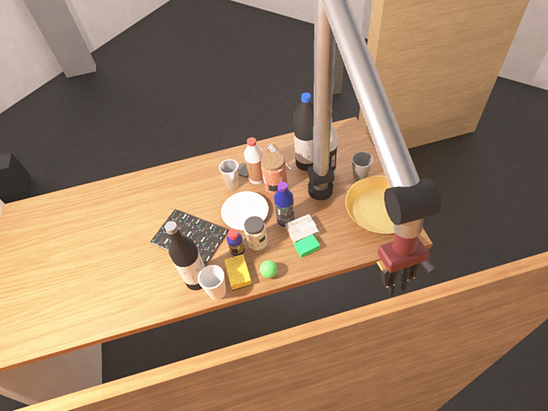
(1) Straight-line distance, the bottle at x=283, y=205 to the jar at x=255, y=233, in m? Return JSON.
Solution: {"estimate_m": 0.13}
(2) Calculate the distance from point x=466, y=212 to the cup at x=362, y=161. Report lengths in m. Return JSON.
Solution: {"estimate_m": 1.27}
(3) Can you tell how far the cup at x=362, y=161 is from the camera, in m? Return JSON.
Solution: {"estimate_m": 1.47}
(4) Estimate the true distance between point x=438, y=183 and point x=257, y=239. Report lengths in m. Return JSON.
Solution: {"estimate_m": 1.69}
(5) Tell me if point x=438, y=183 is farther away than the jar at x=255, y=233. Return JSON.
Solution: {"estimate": true}
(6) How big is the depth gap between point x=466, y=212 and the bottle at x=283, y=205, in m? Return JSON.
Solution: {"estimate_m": 1.13}
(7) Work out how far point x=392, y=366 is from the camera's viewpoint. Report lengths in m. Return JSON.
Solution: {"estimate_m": 0.84}
